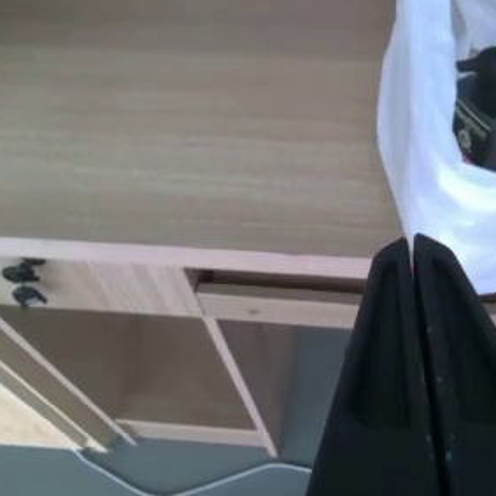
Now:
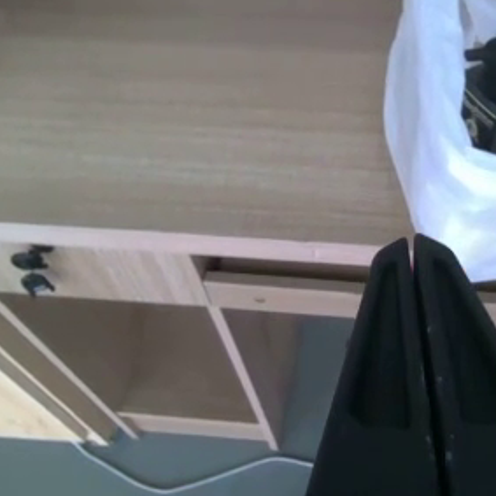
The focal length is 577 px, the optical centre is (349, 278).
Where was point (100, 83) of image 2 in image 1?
[92, 93]
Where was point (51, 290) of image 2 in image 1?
[43, 302]
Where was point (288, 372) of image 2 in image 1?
[287, 378]
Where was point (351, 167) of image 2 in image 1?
[344, 178]
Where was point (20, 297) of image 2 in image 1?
[13, 308]
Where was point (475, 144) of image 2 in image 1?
[467, 157]
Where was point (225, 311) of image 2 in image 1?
[220, 322]
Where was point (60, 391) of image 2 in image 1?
[57, 400]
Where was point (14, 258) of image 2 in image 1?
[5, 271]
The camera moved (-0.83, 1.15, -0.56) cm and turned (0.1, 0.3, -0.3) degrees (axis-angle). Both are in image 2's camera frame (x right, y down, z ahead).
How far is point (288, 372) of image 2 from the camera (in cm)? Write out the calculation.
Match in image 1: (287, 378)
Lens distortion: small
With the camera's turn undone = (287, 378) rotated by (-0.1, -0.3, 0.3) degrees = (283, 379)
Disparity in y = 379 - 372 = 7 px, too small to triangulate
Depth ~ 110.7 cm
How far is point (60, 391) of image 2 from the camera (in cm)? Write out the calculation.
Match in image 1: (57, 400)
Lens distortion: small
With the camera's turn undone = (57, 400) rotated by (-0.1, -0.3, 0.3) degrees = (52, 400)
Disparity in y = 400 - 391 = 9 px, too small to triangulate
Depth ~ 91.2 cm
